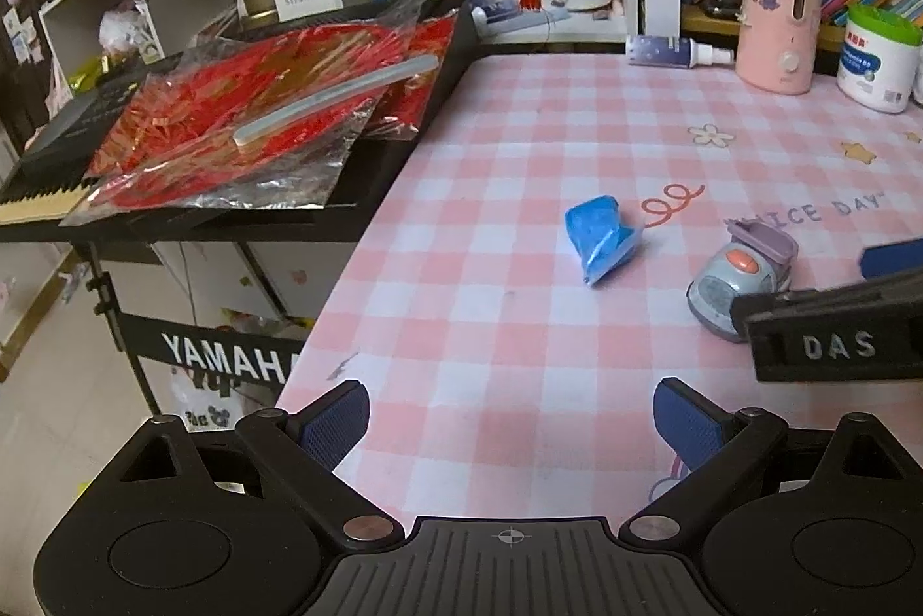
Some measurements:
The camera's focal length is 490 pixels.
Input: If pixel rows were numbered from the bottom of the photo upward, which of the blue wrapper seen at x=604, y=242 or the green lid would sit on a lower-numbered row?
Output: the blue wrapper
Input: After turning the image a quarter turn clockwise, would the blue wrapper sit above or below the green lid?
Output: above
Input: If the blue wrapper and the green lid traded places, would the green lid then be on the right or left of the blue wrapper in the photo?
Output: left
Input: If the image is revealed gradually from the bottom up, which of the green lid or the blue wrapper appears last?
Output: the green lid
